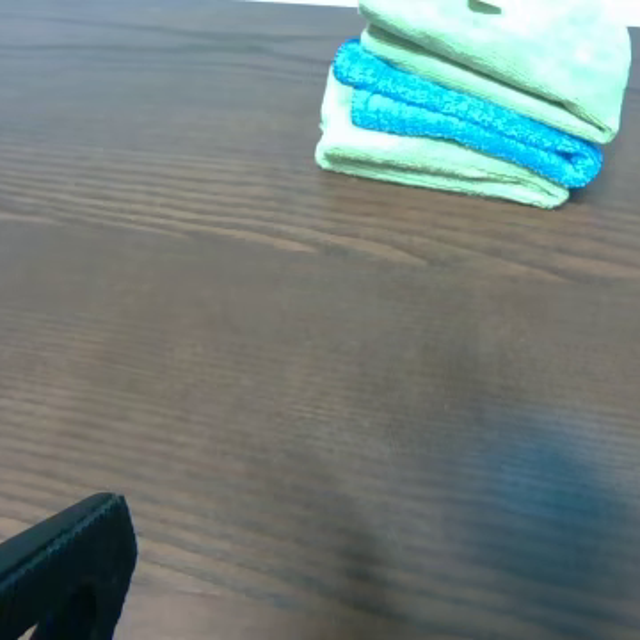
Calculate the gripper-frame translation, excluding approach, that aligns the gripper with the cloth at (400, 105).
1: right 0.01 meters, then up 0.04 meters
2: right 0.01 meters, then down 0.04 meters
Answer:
1: right 0.01 meters, then up 0.04 meters
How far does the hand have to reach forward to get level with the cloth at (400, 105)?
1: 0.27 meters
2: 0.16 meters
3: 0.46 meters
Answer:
1: 0.27 meters
